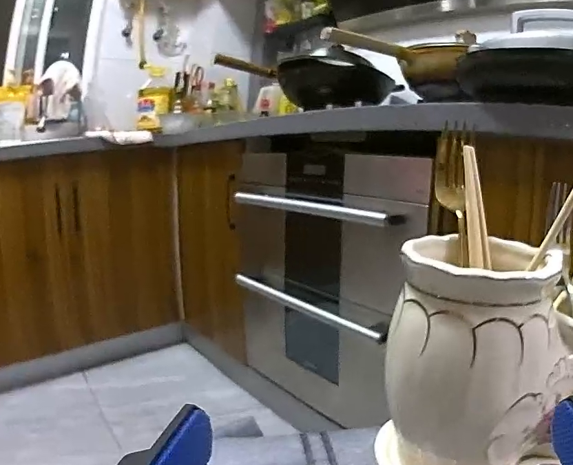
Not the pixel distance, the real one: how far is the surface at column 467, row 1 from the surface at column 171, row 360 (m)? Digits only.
1.538
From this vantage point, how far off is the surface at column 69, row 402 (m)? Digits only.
1.164
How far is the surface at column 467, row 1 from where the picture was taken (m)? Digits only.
1.045
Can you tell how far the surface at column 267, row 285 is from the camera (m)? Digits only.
1.063
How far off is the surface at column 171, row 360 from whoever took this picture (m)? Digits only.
1.467
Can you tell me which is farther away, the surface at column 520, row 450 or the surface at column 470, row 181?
surface at column 470, row 181
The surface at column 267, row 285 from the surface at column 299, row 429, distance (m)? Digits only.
0.395
